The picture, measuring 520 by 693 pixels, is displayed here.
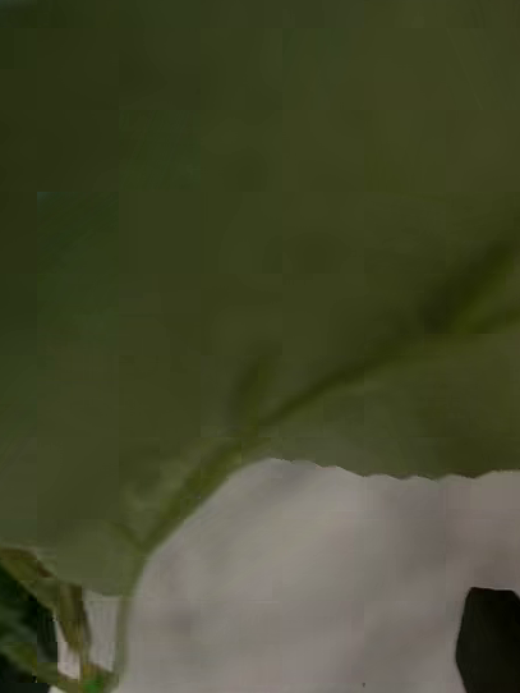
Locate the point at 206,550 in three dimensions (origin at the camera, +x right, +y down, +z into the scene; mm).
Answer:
(-13, 49, 119)

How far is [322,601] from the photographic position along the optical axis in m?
0.121

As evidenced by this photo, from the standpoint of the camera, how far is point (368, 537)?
0.121m

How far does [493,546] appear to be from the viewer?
0.123m

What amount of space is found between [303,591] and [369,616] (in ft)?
0.059

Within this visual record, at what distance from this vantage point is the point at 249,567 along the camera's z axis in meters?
0.119

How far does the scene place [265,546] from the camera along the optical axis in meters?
0.119

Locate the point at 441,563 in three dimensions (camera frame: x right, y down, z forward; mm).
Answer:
(45, 54, 123)

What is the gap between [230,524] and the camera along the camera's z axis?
11.9cm

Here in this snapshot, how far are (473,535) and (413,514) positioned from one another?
0.016 m

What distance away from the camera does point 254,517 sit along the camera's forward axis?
0.119m

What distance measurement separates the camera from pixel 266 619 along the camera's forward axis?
12.0cm

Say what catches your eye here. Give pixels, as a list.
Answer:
- big green leaf [262,228]

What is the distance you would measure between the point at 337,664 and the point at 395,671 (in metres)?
0.015

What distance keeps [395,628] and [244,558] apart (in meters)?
0.042
